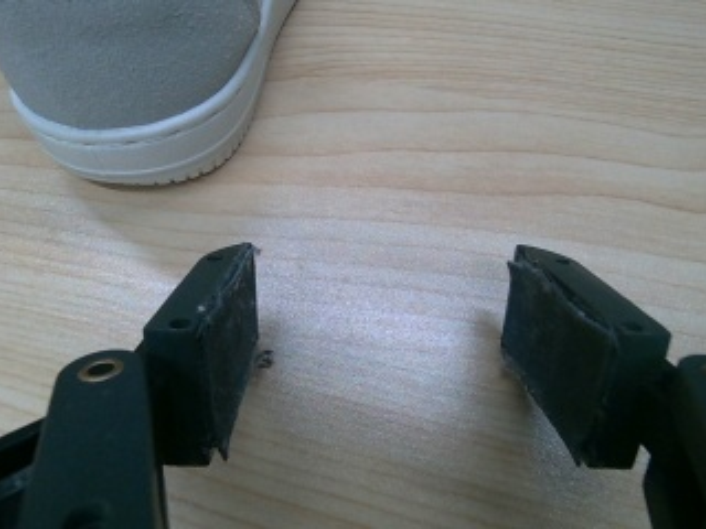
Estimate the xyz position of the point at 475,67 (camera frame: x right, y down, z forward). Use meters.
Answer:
(0.039, -0.063, 0.153)

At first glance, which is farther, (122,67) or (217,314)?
(122,67)

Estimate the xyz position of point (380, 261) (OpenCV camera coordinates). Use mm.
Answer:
(7, -1, 118)

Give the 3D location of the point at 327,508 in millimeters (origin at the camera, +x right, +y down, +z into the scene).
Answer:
(-5, 47, 91)

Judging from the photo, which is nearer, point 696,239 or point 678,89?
point 696,239

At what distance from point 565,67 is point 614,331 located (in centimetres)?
12.0

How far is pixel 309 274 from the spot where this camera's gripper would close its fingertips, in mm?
18

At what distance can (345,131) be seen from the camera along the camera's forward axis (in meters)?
0.139

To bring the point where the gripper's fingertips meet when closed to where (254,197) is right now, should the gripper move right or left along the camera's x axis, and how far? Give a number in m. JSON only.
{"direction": "left", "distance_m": 0.032}

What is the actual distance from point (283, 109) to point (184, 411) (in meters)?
0.101

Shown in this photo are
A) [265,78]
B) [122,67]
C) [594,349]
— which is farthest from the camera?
[265,78]

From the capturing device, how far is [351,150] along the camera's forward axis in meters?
0.135

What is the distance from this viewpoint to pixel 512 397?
0.102 meters

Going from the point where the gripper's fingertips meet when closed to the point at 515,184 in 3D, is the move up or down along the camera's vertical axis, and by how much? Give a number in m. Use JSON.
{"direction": "up", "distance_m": 0.028}

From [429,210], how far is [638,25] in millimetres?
111

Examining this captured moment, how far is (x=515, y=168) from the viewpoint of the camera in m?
0.133

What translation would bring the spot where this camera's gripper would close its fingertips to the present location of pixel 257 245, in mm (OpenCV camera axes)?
(-30, -11, 7)

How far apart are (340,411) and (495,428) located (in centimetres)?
3.2

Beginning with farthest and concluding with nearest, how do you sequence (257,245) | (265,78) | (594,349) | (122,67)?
1. (265,78)
2. (257,245)
3. (122,67)
4. (594,349)

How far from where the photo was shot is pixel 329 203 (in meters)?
0.126

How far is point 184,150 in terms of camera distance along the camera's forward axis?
11.6 cm

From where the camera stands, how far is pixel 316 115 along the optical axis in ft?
0.464

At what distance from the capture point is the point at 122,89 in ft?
0.329

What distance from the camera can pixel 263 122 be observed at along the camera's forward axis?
140 mm

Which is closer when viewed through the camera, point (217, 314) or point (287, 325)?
point (217, 314)

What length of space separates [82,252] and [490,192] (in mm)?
106
